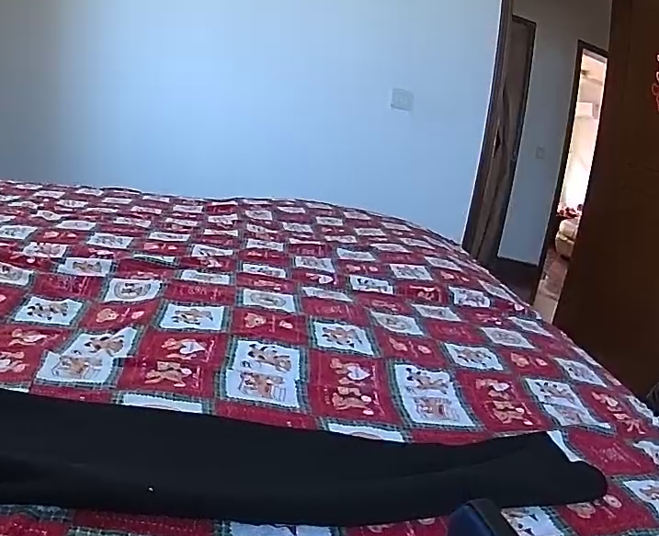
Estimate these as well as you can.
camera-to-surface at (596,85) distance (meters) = 4.3
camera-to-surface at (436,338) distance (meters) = 0.8
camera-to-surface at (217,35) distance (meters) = 2.3
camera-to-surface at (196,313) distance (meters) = 0.7
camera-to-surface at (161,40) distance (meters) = 2.3
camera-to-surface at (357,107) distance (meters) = 2.5
